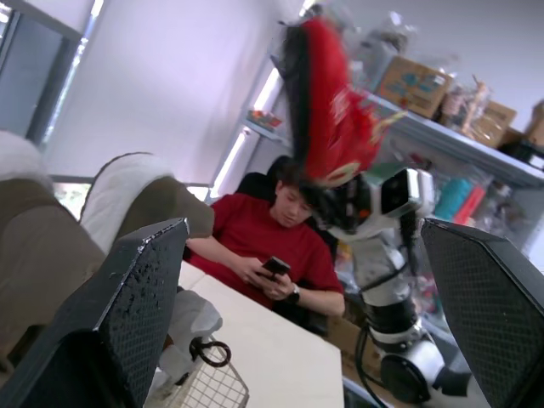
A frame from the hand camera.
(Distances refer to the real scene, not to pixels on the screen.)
The direct distance between the spot at column 145, row 309 and the spot at column 180, row 376 works out to 274 millimetres.
The spot at column 398, row 250 has a depth from the camera of 368 millimetres.
The Euclidean distance from the spot at column 398, row 250 to the spot at column 53, row 135 measures 999 millimetres.
Checking the spot at column 145, row 309 against the spot at column 368, row 288, the farther from the camera turns out to be the spot at column 368, row 288.
Between the spot at column 53, row 135 and the spot at column 240, row 211, the one closer to the camera is the spot at column 53, row 135.
The distance between the lens and the spot at column 123, row 220 is 283 millimetres.
The camera depth at the spot at column 180, row 376 is 303 millimetres.
